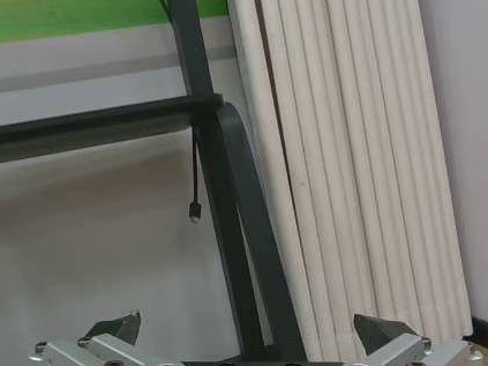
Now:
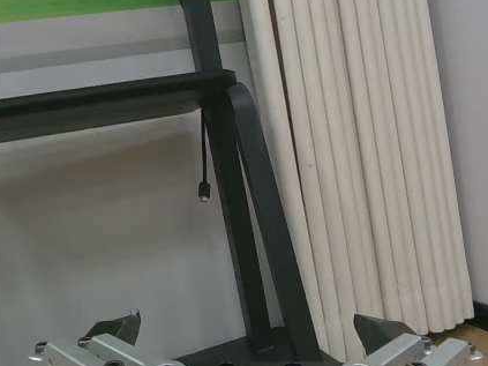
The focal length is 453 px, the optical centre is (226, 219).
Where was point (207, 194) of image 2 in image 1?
[197, 215]
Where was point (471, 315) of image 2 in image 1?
[470, 332]
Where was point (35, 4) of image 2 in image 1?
[24, 24]
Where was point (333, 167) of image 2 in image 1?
[326, 185]
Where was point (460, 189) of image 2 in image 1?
[456, 204]
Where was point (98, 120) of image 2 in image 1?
[87, 142]
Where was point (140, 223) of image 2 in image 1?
[132, 242]
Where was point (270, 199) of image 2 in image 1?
[260, 220]
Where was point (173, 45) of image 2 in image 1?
[163, 63]
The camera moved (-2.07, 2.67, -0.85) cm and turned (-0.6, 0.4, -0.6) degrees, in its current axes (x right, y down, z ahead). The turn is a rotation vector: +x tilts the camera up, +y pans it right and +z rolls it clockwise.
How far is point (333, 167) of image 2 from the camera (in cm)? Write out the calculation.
Match in image 1: (326, 185)
Lens distortion: small
With the camera's turn undone = (326, 185) rotated by (0.6, -0.4, 0.6) degrees = (323, 181)
Parallax in y = 181 - 167 = 14 px
Pixels from centre = 181 - 219 = -38 px
Depth = (focal length * move down - pixels from centre * move ahead) / parallax = (453 * 2.67 - (-38) * (-0.85)) / 14 = (1209.51 - 32.3) / 14 = 1177.21 / 14 = 84.1 cm
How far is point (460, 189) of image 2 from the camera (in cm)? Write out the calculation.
Match in image 1: (456, 204)
Lens distortion: small
With the camera's turn undone = (456, 204) rotated by (0.6, -0.4, 0.6) degrees = (452, 202)
Parallax in y = 202 - 189 = 13 px
Pixels from centre = 202 - 219 = -17 px
Depth = (focal length * move down - pixels from centre * move ahead) / parallax = (453 * 2.67 - (-17) * (-0.85)) / 13 = (1209.51 - 14.45) / 13 = 1195.06 / 13 = 91.9 cm
